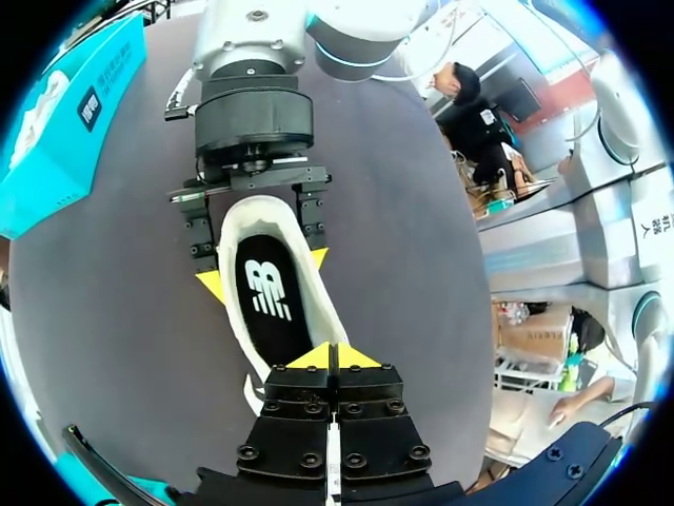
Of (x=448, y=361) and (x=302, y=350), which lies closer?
(x=302, y=350)

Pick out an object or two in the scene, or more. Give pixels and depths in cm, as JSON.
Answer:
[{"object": "black insole", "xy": [268, 299], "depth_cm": 19.1}]

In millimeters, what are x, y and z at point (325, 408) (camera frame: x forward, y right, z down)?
(64, -3, 52)

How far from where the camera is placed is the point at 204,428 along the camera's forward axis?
0.541 feet

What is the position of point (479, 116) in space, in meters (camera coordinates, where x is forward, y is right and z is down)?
(1.300, 1.221, -1.196)

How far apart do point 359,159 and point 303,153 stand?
83 millimetres

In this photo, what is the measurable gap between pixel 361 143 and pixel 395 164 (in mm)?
64

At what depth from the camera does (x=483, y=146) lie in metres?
1.40

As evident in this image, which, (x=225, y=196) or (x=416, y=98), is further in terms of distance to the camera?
(x=416, y=98)

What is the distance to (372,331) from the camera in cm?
26.2

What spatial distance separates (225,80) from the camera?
0.10 m

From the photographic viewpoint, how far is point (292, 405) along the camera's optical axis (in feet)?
0.21

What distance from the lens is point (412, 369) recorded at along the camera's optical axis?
0.28 meters

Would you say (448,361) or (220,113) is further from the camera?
(448,361)

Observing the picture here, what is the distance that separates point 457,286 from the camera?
1.095ft

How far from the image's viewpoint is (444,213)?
35.1cm

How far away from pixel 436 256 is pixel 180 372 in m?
0.38

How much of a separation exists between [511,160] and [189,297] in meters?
2.02
